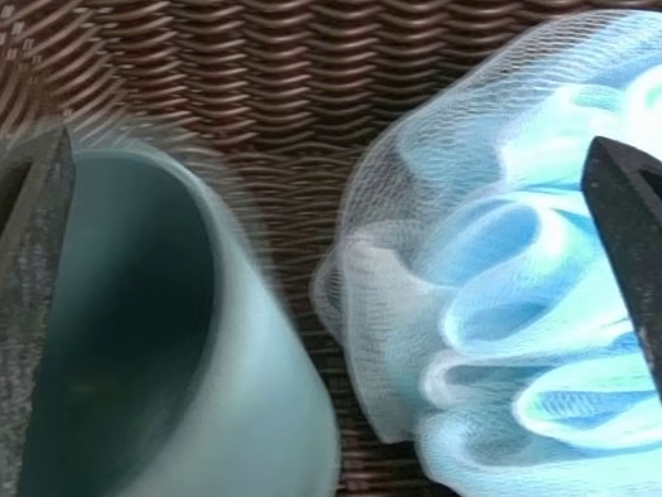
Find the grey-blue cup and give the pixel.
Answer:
(202, 408)

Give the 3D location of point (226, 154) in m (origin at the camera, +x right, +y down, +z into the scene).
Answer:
(-0.036, -0.032, 0.273)

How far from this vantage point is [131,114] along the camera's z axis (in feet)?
0.83

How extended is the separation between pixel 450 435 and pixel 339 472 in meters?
0.07

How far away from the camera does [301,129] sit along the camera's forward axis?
10.65 inches

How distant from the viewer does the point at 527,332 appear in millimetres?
159

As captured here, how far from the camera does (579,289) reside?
156 mm

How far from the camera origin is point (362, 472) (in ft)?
0.77

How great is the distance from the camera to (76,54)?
0.23 m

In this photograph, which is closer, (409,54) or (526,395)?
(526,395)

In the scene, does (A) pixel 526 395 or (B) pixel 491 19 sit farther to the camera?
(B) pixel 491 19

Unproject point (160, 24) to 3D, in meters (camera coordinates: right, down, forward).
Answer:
(-0.049, -0.064, 0.226)

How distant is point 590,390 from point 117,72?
0.16 metres

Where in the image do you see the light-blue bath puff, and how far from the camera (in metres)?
(505, 281), 0.160 metres

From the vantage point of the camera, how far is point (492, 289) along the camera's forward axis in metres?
0.16

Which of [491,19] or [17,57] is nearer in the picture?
[17,57]

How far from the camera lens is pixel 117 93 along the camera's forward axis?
24.6 cm

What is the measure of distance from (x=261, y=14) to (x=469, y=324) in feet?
0.37
